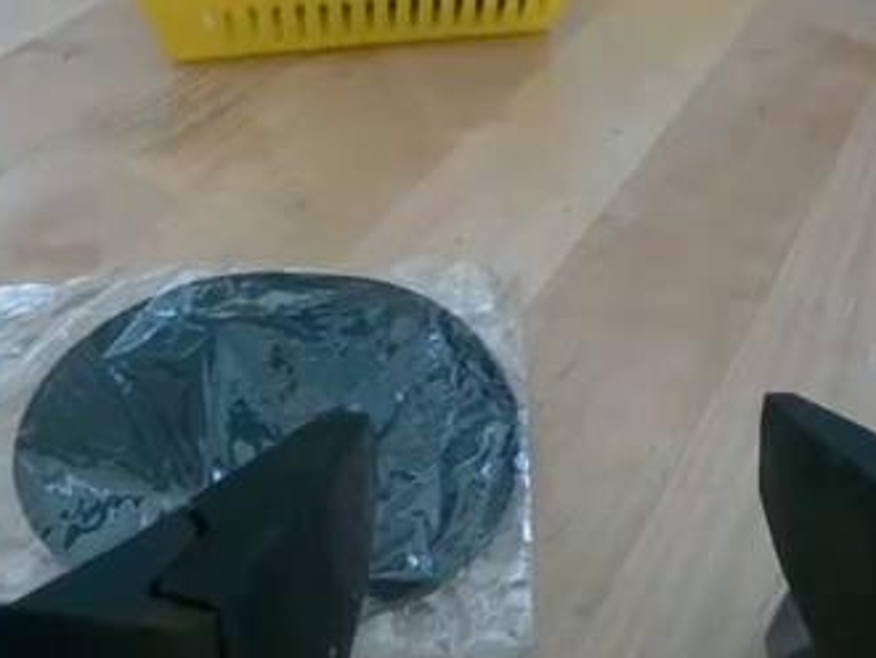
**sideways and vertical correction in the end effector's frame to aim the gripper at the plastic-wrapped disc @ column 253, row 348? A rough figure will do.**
left 2 inches; down 1 inch

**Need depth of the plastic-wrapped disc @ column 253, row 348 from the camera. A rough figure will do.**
around 7 inches

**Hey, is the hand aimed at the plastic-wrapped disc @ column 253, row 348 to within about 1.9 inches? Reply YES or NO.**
NO

